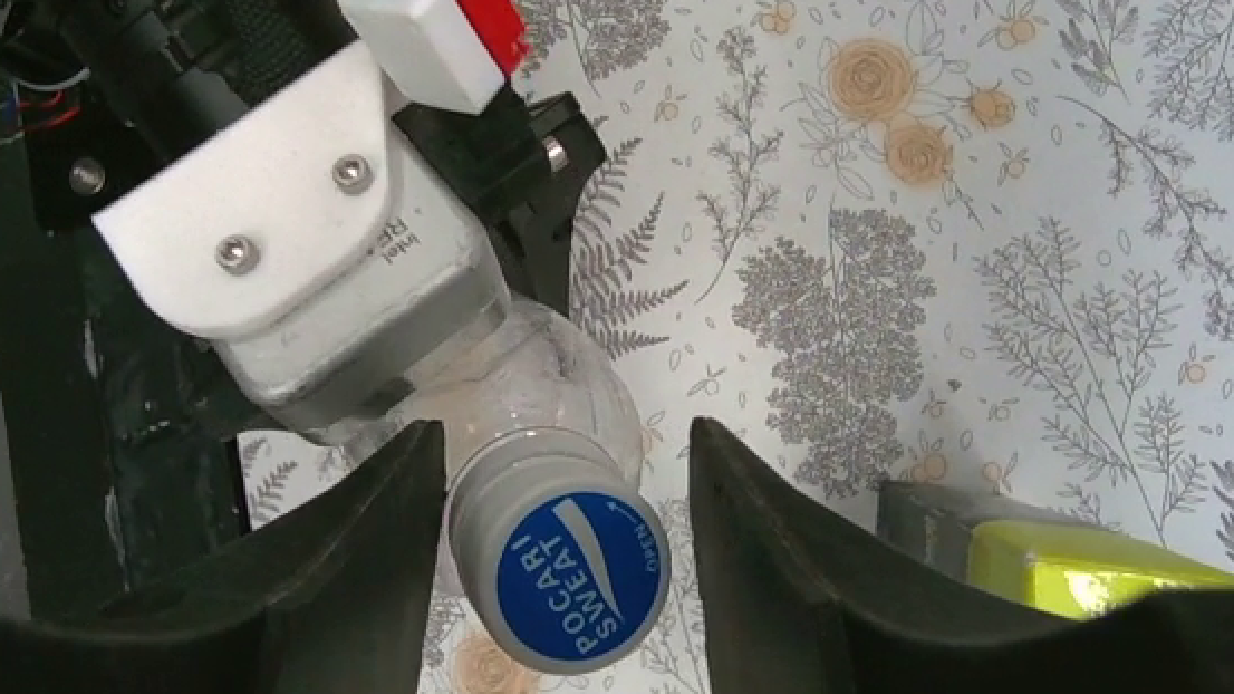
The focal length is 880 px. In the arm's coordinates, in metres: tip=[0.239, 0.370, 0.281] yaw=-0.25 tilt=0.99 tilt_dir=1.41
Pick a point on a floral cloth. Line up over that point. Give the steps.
Floral cloth: pixel (922, 54)
Spot straight below the gripper: (566, 439)
Gap right in the picture ≈ 0.129 m
Gap up in the picture ≈ 0.172 m
Picture right, in the arm's axes = (cos(yaw), sin(yaw)) = (cos(-0.25), sin(-0.25)) = (0.969, -0.247)
Picture up, in the arm's axes = (-sin(yaw), cos(yaw)) = (0.247, 0.969)
Move = gap right × picture right + gap up × picture up = 0.129 × (0.969, -0.247) + 0.172 × (0.247, 0.969) = (0.167, 0.135) m
Target = tip + move = (0.239, 0.370) + (0.167, 0.135) = (0.406, 0.505) m
Distance to move = √(0.167² + 0.135²) = 0.215 m
Already lined up (within 0.02 m)? 0.215 ≥ 0.02, so no
